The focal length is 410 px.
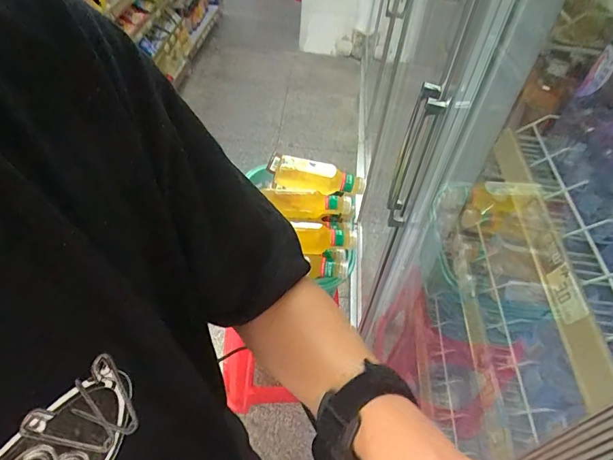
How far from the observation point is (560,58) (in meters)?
0.688

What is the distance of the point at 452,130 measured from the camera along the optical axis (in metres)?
0.788

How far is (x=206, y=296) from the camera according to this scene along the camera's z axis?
30.4 cm

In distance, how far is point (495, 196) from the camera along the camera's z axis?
959mm

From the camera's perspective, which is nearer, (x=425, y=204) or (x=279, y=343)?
(x=279, y=343)

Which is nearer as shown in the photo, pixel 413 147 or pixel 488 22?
pixel 488 22

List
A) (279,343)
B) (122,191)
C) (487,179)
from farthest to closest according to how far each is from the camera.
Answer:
(487,179)
(279,343)
(122,191)

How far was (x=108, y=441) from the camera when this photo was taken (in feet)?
0.710

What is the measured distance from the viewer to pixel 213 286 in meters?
0.307

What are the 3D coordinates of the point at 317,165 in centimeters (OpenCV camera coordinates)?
(2.4, -14.4, 92.9)

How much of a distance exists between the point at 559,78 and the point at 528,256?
1.082 ft

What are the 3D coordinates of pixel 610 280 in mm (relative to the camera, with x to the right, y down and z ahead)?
(372, 62, 507)

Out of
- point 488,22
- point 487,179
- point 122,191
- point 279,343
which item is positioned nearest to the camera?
point 122,191

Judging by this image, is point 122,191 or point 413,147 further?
point 413,147

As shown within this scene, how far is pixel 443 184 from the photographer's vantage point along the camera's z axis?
1.020 metres

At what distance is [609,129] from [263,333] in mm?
557

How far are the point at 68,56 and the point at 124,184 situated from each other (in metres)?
0.065

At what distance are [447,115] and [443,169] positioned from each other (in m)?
0.229

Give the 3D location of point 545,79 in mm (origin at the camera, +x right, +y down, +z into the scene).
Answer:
(424, -267, 735)

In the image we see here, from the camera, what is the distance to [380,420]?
23.8 cm

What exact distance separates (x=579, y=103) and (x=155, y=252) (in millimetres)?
636

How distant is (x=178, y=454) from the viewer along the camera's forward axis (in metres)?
0.272

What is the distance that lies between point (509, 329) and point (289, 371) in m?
0.595
